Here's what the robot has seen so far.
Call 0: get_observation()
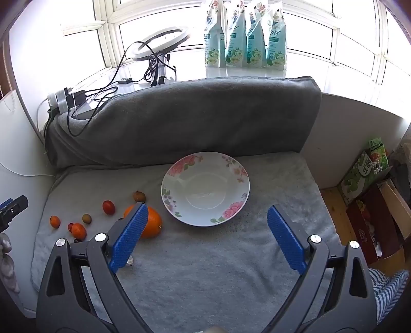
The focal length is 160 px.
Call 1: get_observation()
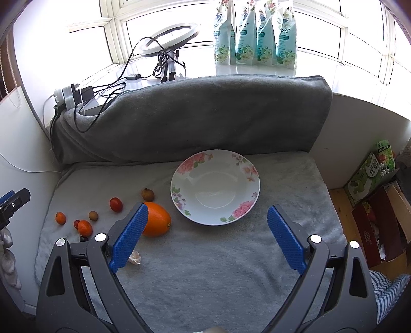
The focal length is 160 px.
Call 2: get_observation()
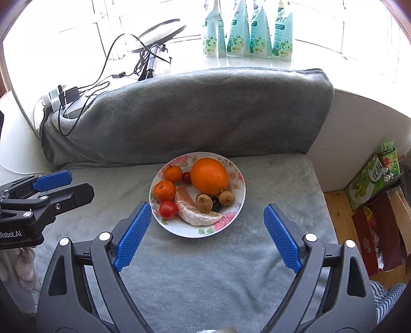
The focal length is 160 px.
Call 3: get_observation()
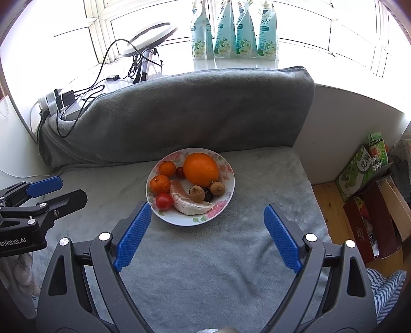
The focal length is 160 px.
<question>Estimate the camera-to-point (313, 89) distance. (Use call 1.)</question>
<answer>Approximately 24.9 centimetres.</answer>
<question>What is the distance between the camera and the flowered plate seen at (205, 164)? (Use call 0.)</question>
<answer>Approximately 37.2 centimetres.</answer>
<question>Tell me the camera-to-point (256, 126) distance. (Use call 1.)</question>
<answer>Its depth is about 32.7 centimetres.</answer>
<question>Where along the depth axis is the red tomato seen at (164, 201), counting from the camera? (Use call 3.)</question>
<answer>The depth is 26.8 centimetres.</answer>
